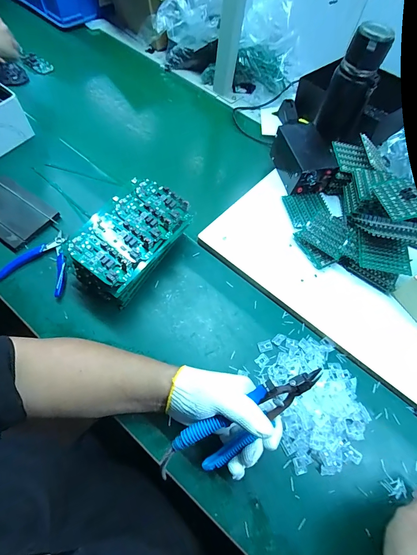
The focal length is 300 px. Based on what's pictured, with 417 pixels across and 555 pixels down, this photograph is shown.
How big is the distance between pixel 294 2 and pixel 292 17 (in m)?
0.04

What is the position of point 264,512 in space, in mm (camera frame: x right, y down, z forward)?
(71, 299, 378)

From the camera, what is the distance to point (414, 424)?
441 mm

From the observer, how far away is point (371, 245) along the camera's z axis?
1.737 ft

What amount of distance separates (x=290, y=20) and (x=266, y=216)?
0.66 metres

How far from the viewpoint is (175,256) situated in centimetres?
54.4

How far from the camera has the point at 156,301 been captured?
49.5cm

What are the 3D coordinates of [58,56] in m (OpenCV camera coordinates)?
(-0.438, -0.647, 0.870)

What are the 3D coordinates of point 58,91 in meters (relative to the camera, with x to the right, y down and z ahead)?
(-0.398, -0.497, 0.791)

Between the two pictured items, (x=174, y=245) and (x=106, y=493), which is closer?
(x=106, y=493)

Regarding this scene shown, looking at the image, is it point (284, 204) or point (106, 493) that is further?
point (284, 204)

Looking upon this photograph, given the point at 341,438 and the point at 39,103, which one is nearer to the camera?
the point at 341,438

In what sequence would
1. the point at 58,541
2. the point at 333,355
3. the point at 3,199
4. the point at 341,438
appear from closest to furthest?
the point at 58,541 < the point at 341,438 < the point at 333,355 < the point at 3,199

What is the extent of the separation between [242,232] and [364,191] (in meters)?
0.24

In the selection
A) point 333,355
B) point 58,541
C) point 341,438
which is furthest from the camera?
point 333,355

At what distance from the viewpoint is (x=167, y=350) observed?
0.46 metres

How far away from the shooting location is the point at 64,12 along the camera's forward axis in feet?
2.90

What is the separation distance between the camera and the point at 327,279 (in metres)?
0.54

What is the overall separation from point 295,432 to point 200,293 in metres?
0.25

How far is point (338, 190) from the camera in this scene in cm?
62.8

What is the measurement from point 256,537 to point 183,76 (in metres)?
1.02

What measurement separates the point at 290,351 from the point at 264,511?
0.21 m

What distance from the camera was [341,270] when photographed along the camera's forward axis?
542mm
